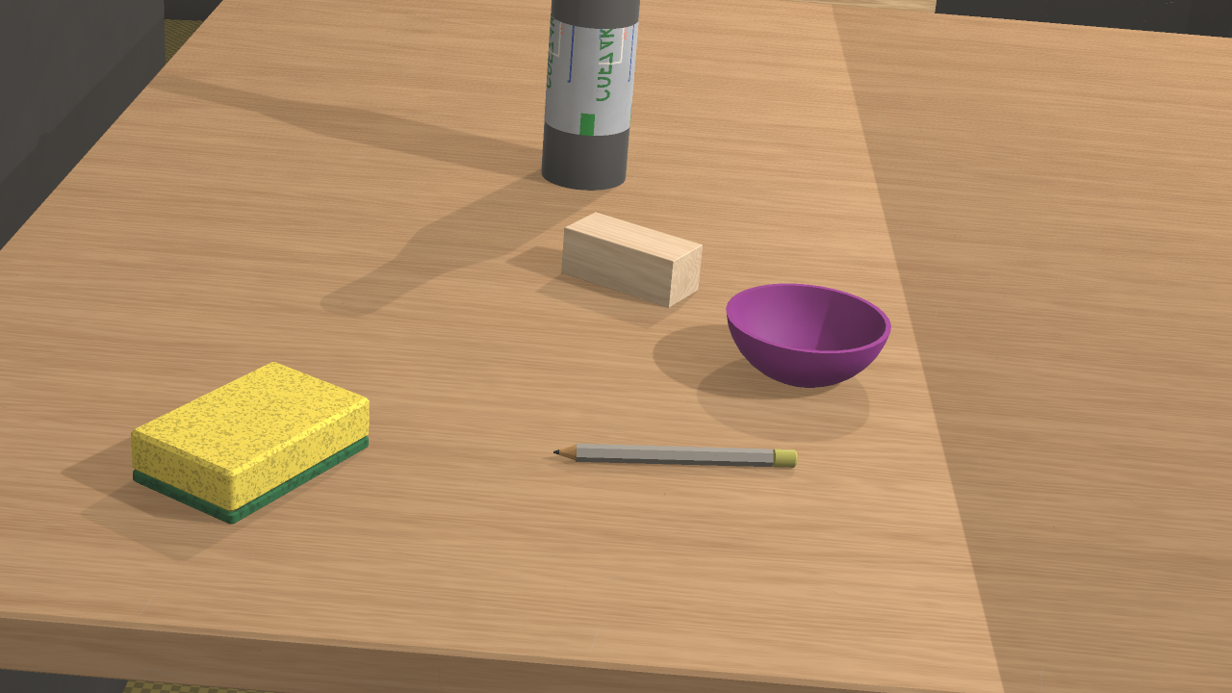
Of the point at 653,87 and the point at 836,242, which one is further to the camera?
the point at 653,87

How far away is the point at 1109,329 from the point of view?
113.7 centimetres

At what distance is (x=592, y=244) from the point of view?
113.2cm

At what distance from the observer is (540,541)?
2.842 ft

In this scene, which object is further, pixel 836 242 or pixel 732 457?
pixel 836 242

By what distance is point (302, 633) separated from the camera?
78.5 cm

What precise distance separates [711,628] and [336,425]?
0.218 m

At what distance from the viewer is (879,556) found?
0.876 meters

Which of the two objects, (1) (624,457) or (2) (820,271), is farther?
(2) (820,271)

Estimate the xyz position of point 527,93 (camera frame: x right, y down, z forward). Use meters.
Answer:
(-0.070, -0.200, 1.471)

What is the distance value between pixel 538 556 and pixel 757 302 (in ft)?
0.897

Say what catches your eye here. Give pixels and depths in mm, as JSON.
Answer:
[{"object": "block", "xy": [631, 259], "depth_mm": 1120}, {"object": "sponge", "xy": [249, 441], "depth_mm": 874}]

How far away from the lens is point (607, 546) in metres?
0.867

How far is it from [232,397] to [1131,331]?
553mm

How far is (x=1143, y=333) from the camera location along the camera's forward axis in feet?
3.726

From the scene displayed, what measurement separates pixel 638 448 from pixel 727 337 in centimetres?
16.7

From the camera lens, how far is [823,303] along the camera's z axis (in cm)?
107.6

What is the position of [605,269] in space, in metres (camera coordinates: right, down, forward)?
(-0.006, -0.047, 1.133)
